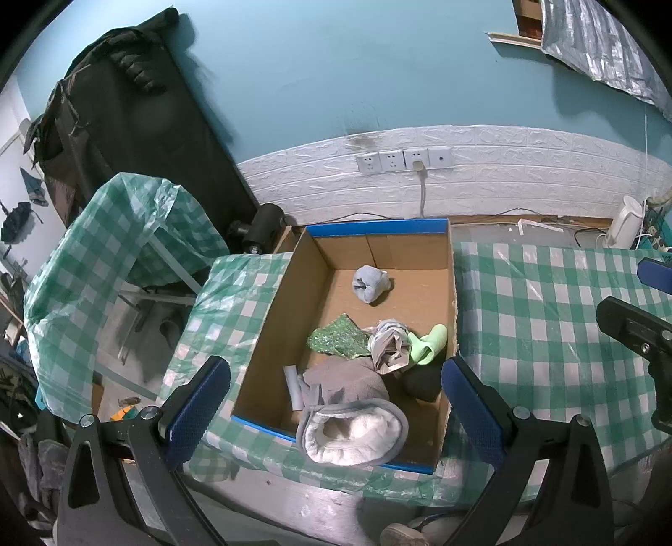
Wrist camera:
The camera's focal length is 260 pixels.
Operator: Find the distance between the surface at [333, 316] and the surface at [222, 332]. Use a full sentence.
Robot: The Euclidean distance from the surface at [333, 316] to the surface at [222, 332] measures 9.5 inches.
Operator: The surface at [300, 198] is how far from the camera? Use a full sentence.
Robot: The surface at [300, 198] lies at roughly 41.4 inches from the camera.
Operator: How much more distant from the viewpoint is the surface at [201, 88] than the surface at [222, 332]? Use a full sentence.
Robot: In this image, the surface at [201, 88] is behind the surface at [222, 332] by roughly 6.8 inches.
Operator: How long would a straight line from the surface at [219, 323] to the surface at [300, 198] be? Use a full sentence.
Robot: Measured point to point, the surface at [219, 323] and the surface at [300, 198] are 28.1 inches apart.
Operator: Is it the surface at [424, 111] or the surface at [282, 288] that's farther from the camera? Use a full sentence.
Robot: Measured from the camera, the farther of the surface at [424, 111] and the surface at [282, 288] is the surface at [424, 111].
